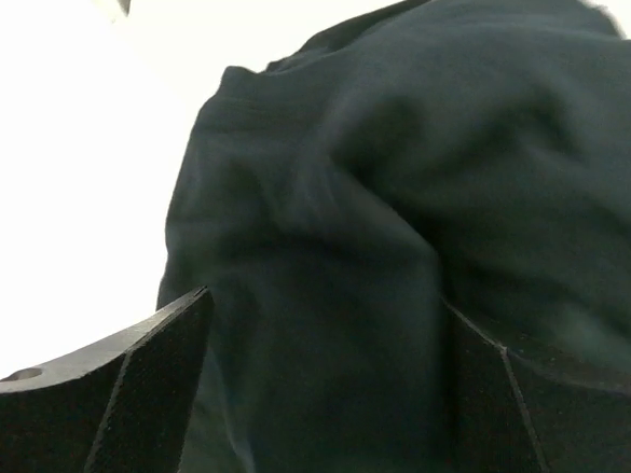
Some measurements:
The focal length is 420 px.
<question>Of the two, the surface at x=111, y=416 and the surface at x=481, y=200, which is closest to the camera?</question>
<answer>the surface at x=111, y=416</answer>
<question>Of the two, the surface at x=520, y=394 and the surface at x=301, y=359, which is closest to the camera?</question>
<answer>the surface at x=520, y=394</answer>
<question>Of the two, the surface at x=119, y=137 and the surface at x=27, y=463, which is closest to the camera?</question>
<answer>the surface at x=27, y=463</answer>
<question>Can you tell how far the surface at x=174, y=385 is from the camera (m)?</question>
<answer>approximately 0.110 m</answer>
